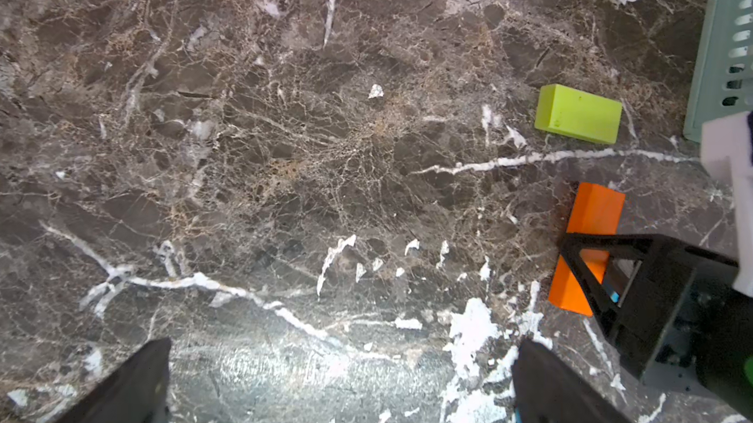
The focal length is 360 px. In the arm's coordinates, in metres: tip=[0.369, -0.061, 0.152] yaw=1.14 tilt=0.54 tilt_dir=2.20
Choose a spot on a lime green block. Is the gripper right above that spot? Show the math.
Lime green block: at (578, 114)
Going straight down, the gripper lands at: (282, 242)
Offset right in the picture ≈ 0.210 m
Offset up in the picture ≈ 0.078 m
Picture right, in the arm's axes = (cos(yaw), sin(yaw)) = (cos(1.14), sin(1.14)) = (0.418, 0.909)
Picture up, in the arm's axes = (-sin(yaw), cos(yaw)) = (-0.909, 0.418)
Move = offset right × picture right + offset up × picture up = 0.210 × (0.418, 0.909) + 0.078 × (-0.909, 0.418) = (0.017, 0.223) m
Goal = tip + move = (0.369, -0.061) + (0.017, 0.223) = (0.386, 0.162) m
Length of the move = √(0.017² + 0.223²) = 0.224 m
Lined up (within 0.02 m)? 0.224 ≥ 0.02, so no
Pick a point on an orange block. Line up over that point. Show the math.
Orange block: at (596, 213)
Going straight down, the gripper lands at: (282, 242)
Offset right in the picture ≈ 0.226 m
Offset up in the picture ≈ 0.010 m
Picture right, in the arm's axes = (cos(yaw), sin(yaw)) = (cos(1.14), sin(1.14)) = (0.418, 0.909)
Picture up, in the arm's axes = (-sin(yaw), cos(yaw)) = (-0.909, 0.418)
Move = offset right × picture right + offset up × picture up = 0.226 × (0.418, 0.909) + 0.010 × (-0.909, 0.418) = (0.085, 0.210) m
Goal = tip + move = (0.369, -0.061) + (0.085, 0.210) = (0.454, 0.149) m
Length of the move = √(0.085² + 0.210²) = 0.227 m
Lined up before the move (within 0.02 m)? 0.227 ≥ 0.02, so no
